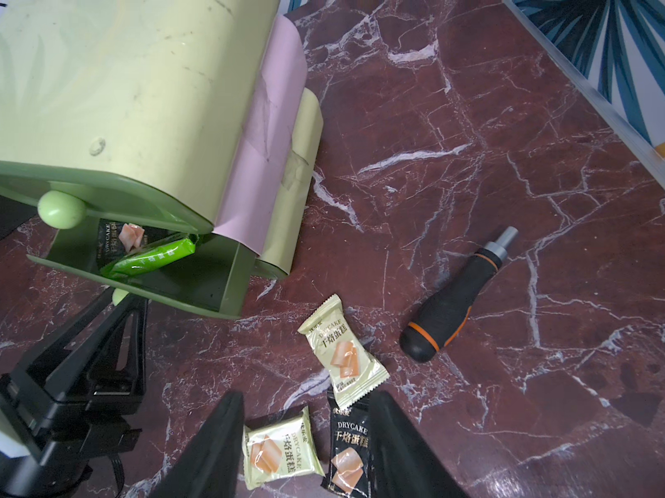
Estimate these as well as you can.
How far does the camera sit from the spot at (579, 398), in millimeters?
259 mm
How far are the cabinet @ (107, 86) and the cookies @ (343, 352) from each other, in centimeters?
25.9 cm
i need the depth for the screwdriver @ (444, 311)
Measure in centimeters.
26.1 cm
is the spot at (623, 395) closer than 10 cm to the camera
No
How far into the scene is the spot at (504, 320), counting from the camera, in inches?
11.2 in
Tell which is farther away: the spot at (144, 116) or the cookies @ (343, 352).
The cookies @ (343, 352)
